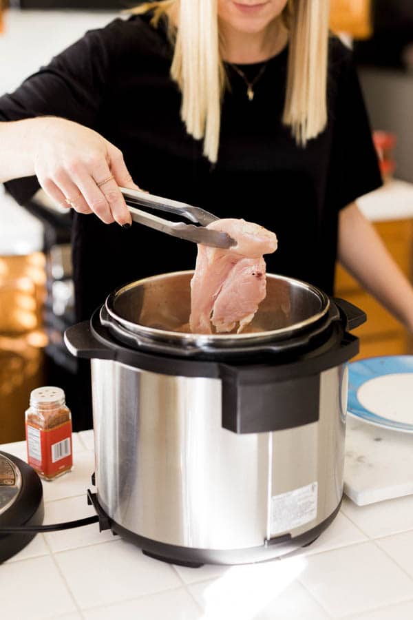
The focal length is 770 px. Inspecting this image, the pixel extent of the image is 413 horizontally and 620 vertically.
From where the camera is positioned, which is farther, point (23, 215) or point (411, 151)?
point (411, 151)

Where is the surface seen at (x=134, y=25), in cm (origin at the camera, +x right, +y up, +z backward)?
(-13, 52, -141)

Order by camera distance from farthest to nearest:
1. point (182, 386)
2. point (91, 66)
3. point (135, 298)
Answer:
1. point (91, 66)
2. point (135, 298)
3. point (182, 386)

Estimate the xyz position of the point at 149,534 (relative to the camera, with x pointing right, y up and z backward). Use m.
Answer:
(-0.06, -0.24, -0.83)

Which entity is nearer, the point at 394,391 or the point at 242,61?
the point at 394,391

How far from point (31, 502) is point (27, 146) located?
0.46 meters

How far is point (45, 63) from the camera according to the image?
9.20ft

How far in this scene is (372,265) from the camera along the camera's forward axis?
155 centimetres

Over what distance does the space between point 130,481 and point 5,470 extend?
0.63 feet

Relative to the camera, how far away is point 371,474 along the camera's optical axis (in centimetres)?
97

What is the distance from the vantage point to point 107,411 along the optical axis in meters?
0.84

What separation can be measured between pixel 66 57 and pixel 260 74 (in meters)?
0.36

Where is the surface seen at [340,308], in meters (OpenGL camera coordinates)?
(0.17, 0.00, -0.95)

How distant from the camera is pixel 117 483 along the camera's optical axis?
2.79ft

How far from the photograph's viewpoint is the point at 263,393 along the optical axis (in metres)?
0.74

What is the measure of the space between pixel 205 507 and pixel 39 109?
32.2 inches

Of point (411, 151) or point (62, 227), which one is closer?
point (62, 227)

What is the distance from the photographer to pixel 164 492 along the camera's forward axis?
811 millimetres

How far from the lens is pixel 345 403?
0.89 m

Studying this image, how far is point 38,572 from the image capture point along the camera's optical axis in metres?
0.82

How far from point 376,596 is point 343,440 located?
0.58 ft

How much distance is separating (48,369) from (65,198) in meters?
1.54

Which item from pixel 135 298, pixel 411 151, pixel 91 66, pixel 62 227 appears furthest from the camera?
pixel 411 151
